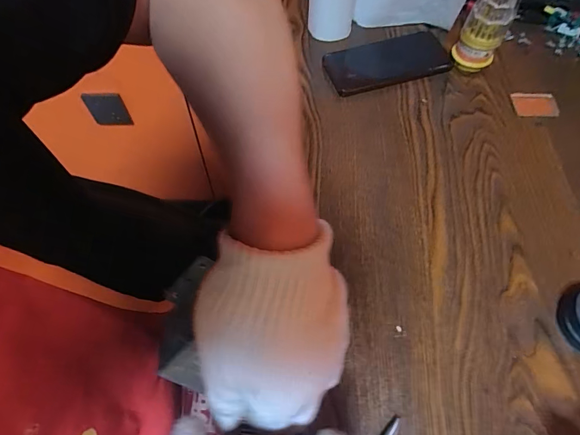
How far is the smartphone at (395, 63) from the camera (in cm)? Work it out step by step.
Opposite edges: (327, 77), (445, 49)
True size across the view ≈ 16.4 cm
Apparent size = √((445 − 327)² + (77 − 49)²) = 121 px
Focal length ≈ 370 px
Depth = focal length × true size / apparent size = 370 × 16.4 / 121 = 50.1 cm
